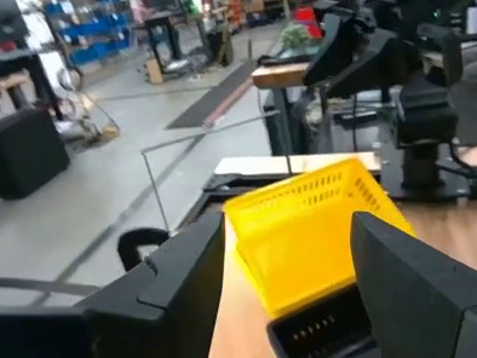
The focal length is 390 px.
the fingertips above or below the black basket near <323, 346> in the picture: Above.
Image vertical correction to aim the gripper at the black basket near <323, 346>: Down.
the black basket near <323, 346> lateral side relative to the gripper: Right.
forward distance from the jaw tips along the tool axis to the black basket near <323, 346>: 6.0 inches.
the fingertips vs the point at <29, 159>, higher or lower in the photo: Lower.
